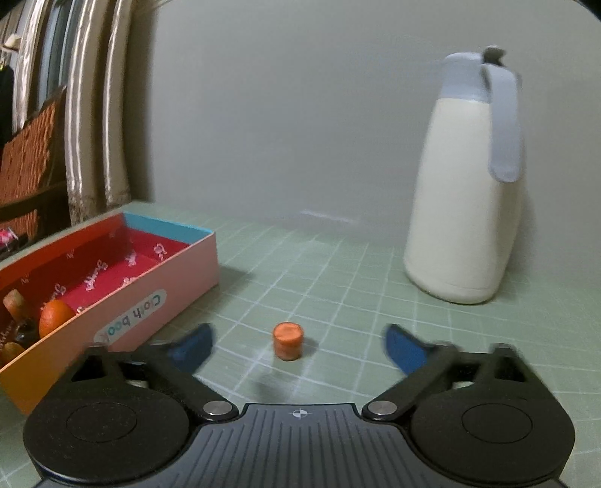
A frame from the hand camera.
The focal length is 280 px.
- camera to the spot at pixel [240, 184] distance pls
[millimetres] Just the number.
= 505
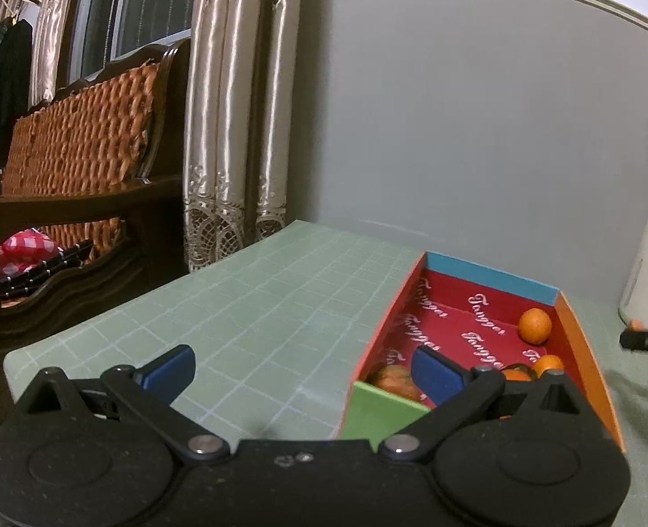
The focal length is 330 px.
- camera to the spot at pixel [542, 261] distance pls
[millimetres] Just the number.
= 492
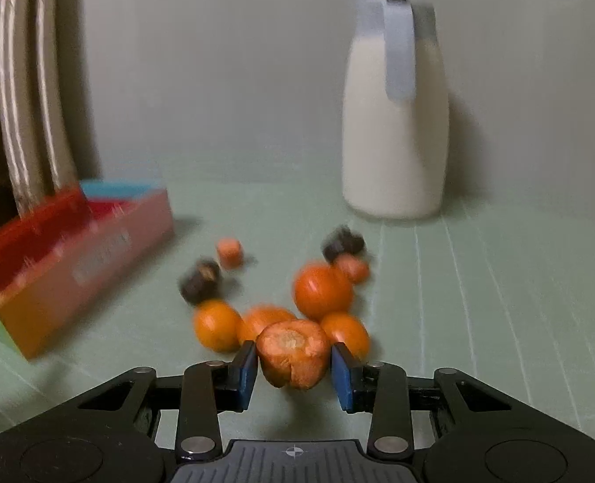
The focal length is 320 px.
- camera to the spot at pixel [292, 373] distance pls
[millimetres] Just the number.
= 123
